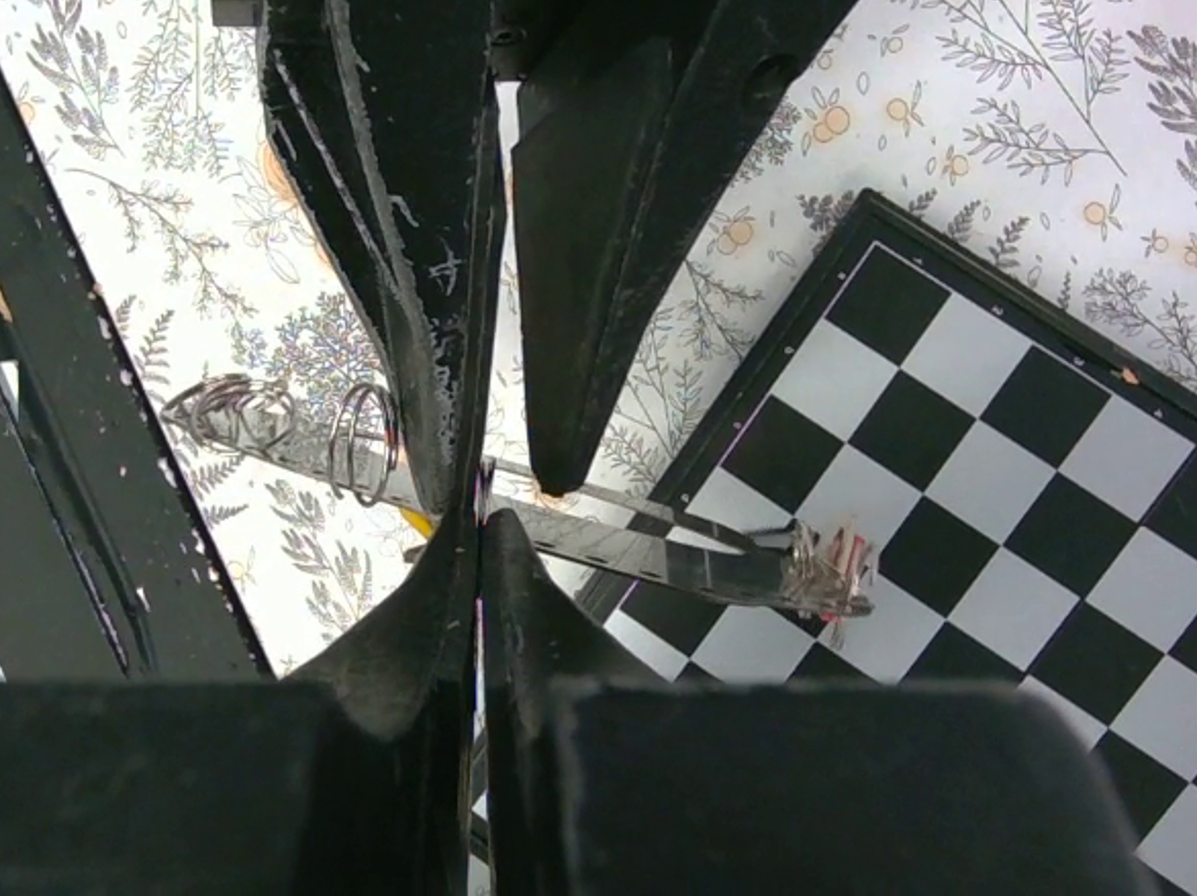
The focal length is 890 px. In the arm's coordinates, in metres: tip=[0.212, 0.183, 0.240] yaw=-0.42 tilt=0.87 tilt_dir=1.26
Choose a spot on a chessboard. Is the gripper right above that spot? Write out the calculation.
Chessboard: at (1106, 537)
Going straight down, the gripper lands at: (563, 451)
Offset right in the picture ≈ 0.209 m
Offset up in the picture ≈ -0.033 m
Picture right, in the arm's axes = (cos(yaw), sin(yaw)) = (cos(-0.42), sin(-0.42)) = (0.913, -0.408)
Picture up, in the arm's axes = (-sin(yaw), cos(yaw)) = (0.408, 0.913)
Move = offset right × picture right + offset up × picture up = 0.209 × (0.913, -0.408) + (-0.033) × (0.408, 0.913) = (0.177, -0.115) m
Goal = tip + move = (0.212, 0.183) + (0.177, -0.115) = (0.389, 0.068) m
Distance to move = √(0.177² + (-0.115)²) = 0.211 m
Lined up (within 0.02 m)? 0.211 ≥ 0.02, so no
